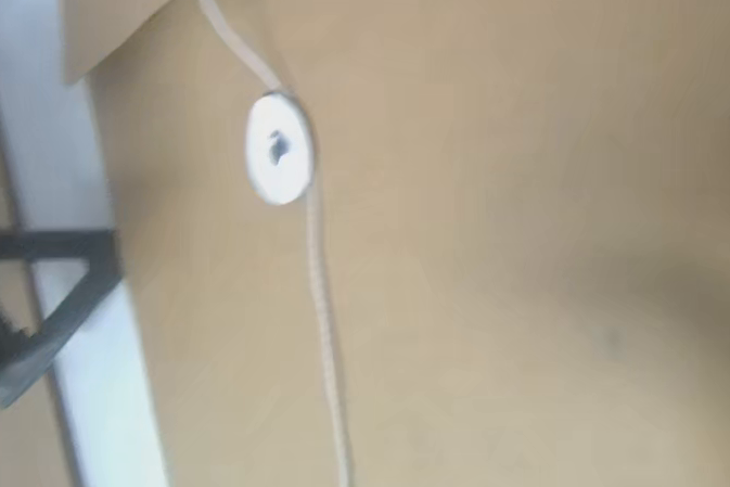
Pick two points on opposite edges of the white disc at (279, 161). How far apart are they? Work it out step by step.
Physical size ≈ 2.6 cm
Endpoints: (279, 93), (279, 204)
Size in the image = 204 - 93 = 111 px
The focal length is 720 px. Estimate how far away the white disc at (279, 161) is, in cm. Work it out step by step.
Distance = focal length * physical size / size in the image = 720 * 2.6 / 111 = 16.9 cm
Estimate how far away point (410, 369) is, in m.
0.16
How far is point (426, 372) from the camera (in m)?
0.16
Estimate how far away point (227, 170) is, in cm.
20.0
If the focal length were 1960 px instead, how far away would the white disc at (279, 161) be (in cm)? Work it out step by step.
Distance = focal length * physical size / size in the image = 1960 * 2.6 / 111 = 45.9 cm
